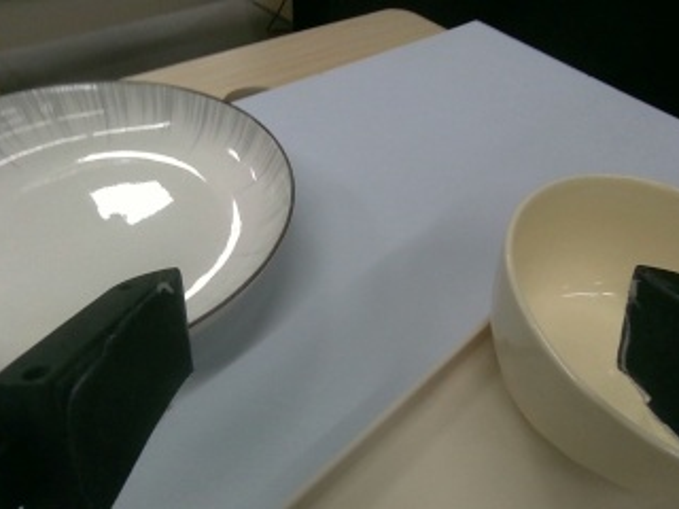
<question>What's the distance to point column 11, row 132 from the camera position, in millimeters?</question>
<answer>241 mm</answer>
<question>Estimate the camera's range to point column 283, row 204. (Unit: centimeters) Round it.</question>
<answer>21 cm</answer>
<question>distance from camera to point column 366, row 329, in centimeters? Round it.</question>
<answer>20 cm</answer>
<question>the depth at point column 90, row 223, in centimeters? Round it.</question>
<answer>23 cm</answer>
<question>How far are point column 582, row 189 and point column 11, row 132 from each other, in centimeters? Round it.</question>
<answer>28 cm</answer>
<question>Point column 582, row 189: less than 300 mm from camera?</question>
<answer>Yes</answer>
